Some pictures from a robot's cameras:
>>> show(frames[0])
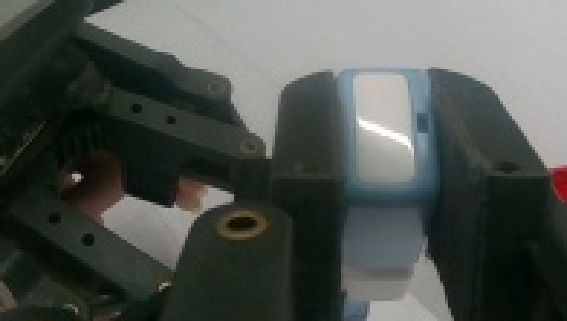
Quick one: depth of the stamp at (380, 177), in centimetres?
8.8 centimeters
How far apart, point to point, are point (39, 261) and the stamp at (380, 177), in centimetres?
9.6 centimeters
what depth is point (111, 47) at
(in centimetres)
17.8 centimeters
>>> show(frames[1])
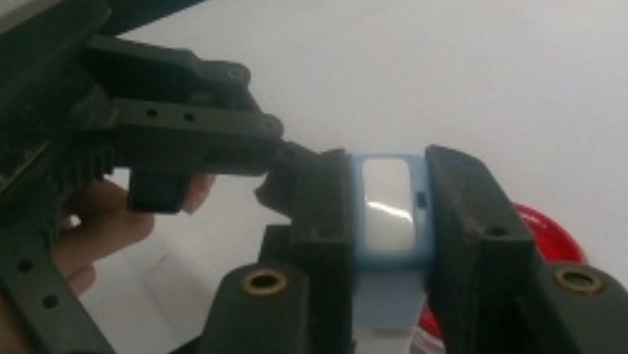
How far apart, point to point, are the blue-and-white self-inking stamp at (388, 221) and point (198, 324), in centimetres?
17.0 centimeters
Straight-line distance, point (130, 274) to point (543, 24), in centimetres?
31.9 centimeters
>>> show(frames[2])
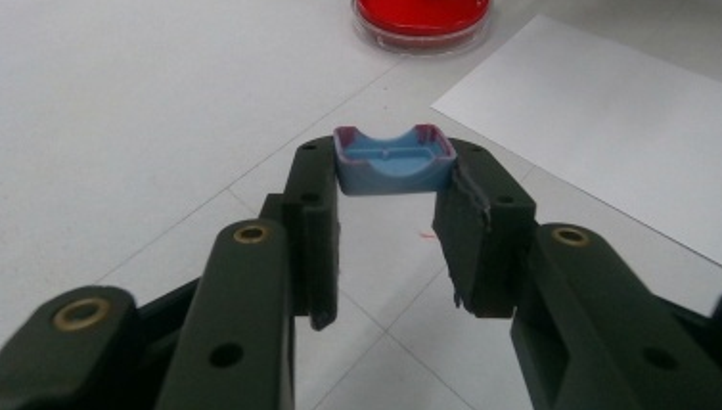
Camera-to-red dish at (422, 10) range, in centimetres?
22.9 centimeters
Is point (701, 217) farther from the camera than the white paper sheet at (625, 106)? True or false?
False
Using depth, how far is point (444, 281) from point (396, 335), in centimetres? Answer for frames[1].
2.3 centimeters
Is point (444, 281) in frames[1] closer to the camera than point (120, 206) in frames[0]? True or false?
True
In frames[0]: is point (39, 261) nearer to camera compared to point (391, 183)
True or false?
False
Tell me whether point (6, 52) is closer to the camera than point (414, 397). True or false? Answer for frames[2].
False
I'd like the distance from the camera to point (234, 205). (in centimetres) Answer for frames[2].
17.1 centimeters
